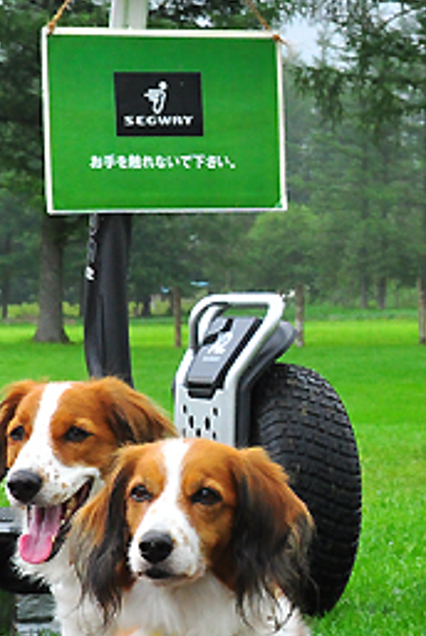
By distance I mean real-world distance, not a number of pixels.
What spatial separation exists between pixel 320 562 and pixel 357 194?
5898 cm

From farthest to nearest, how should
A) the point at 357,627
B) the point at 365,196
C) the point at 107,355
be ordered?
the point at 365,196, the point at 357,627, the point at 107,355

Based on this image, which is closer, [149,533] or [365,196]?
[149,533]

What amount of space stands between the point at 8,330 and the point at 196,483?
3772 centimetres

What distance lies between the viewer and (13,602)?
5.36 m

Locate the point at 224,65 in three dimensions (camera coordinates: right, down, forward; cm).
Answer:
(3, -76, 451)

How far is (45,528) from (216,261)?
57353 mm

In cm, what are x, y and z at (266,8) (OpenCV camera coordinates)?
(95, -552, 2689)

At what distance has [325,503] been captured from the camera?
16.2ft

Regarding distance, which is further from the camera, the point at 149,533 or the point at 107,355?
the point at 107,355

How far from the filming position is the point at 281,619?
253cm

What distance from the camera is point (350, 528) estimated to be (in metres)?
5.09

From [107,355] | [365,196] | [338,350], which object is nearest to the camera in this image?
[107,355]

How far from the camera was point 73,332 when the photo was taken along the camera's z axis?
37.8 meters

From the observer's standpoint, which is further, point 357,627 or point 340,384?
point 340,384

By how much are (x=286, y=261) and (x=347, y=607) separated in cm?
5980

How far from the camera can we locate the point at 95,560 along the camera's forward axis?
2.48 m

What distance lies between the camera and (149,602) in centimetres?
251

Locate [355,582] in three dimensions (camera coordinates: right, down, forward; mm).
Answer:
(597, 1111, 6178)

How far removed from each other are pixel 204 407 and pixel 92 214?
2.56 ft

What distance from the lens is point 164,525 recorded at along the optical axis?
7.62ft

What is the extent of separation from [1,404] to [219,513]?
3.57 ft

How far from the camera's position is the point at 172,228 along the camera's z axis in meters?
56.2
